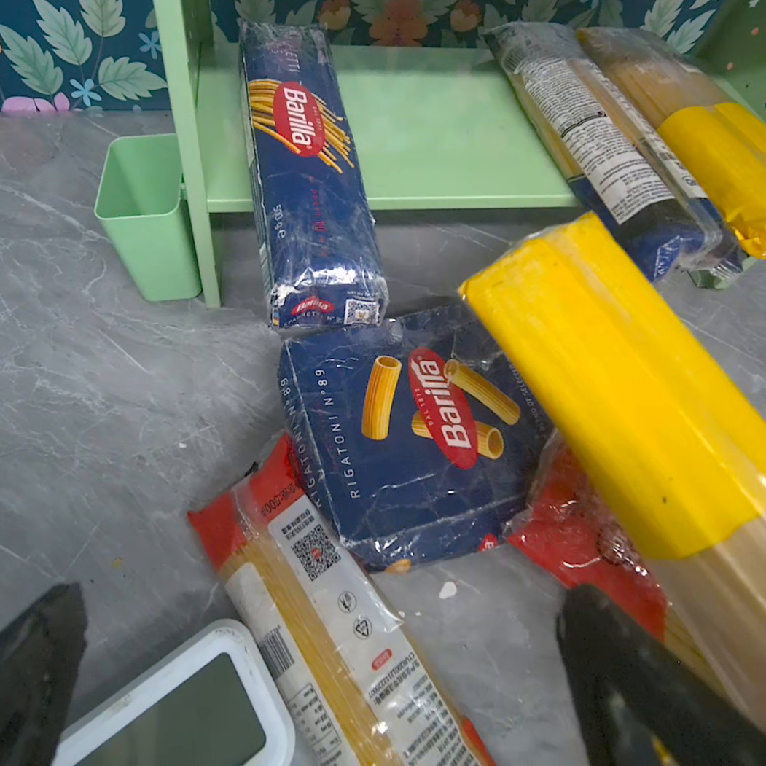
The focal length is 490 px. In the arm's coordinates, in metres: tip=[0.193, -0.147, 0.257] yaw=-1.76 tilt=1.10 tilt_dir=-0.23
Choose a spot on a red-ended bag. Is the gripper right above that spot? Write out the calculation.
Red-ended bag: at (336, 635)
Spot straight below the gripper: (289, 683)
Offset right in the picture: about 0.025 m
Offset up in the picture: about 0.022 m
Picture right, in the arm's axes = (cos(yaw), sin(yaw)) = (cos(-1.76), sin(-1.76)) = (-0.188, -0.982)
Picture up, in the arm's axes = (-sin(yaw), cos(yaw)) = (0.982, -0.188)
Move = offset right * picture right + offset up * picture up = 0.025 * (-0.188, -0.982) + 0.022 * (0.982, -0.188) = (0.017, -0.029) m
New position = tip + move = (0.193, -0.147) + (0.017, -0.029) = (0.210, -0.176) m
Distance to move = sqrt(0.017^2 + (-0.029)^2) = 0.034 m
Lined up (within 0.02 m)? 0.034 >= 0.02, so no
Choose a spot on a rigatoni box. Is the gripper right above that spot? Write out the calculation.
Rigatoni box: at (411, 438)
Spot straight below the gripper: (289, 683)
Offset right in the picture: about 0.074 m
Offset up in the picture: about 0.124 m
Picture right, in the arm's axes = (cos(yaw), sin(yaw)) = (cos(-1.76), sin(-1.76)) = (-0.188, -0.982)
Picture up, in the arm's axes = (-sin(yaw), cos(yaw)) = (0.982, -0.188)
Move = offset right * picture right + offset up * picture up = 0.074 * (-0.188, -0.982) + 0.124 * (0.982, -0.188) = (0.108, -0.096) m
New position = tip + move = (0.193, -0.147) + (0.108, -0.096) = (0.301, -0.243) m
Distance to move = sqrt(0.108^2 + (-0.096)^2) = 0.144 m
Lined up (within 0.02 m)? 0.144 >= 0.02, so no
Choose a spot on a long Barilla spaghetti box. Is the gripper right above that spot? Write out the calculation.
Long Barilla spaghetti box: at (309, 173)
Spot straight below the gripper: (289, 683)
Offset right in the picture: about -0.001 m
Offset up in the picture: about 0.229 m
Picture right, in the arm's axes = (cos(yaw), sin(yaw)) = (cos(-1.76), sin(-1.76)) = (-0.188, -0.982)
Picture up, in the arm's axes = (-sin(yaw), cos(yaw)) = (0.982, -0.188)
Move = offset right * picture right + offset up * picture up = -0.001 * (-0.188, -0.982) + 0.229 * (0.982, -0.188) = (0.225, -0.042) m
New position = tip + move = (0.193, -0.147) + (0.225, -0.042) = (0.418, -0.189) m
Distance to move = sqrt(0.225^2 + (-0.042)^2) = 0.229 m
Lined up (within 0.02 m)? 0.229 >= 0.02, so no
